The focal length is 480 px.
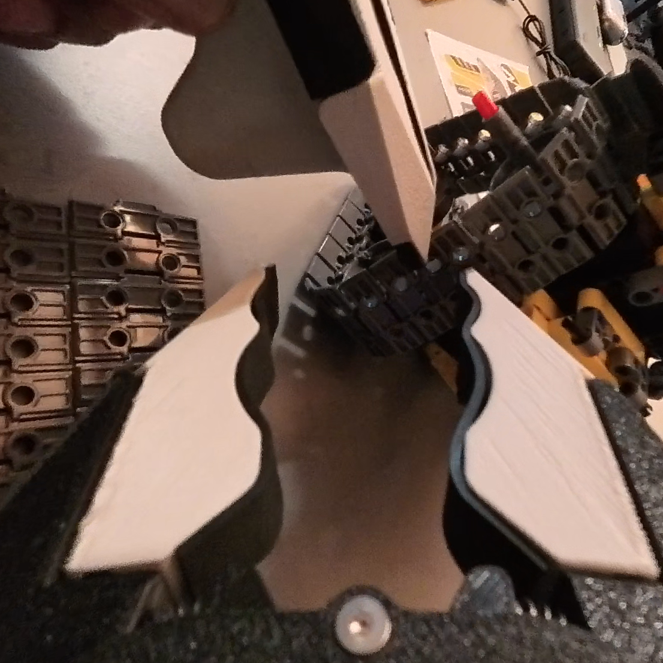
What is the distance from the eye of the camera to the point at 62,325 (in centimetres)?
13.8

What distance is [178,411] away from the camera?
8.8 cm

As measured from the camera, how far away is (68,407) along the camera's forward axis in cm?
13.4

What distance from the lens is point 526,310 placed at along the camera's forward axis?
15.7 cm

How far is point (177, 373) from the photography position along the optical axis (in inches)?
3.78

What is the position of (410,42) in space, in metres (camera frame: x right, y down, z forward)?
(0.050, -0.174, 0.281)

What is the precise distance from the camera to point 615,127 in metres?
0.131

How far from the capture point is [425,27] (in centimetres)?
29.4

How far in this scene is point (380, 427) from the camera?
202 millimetres

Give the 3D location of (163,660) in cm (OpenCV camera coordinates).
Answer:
(-1.6, 3.3, 5.2)

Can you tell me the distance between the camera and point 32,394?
0.132 meters
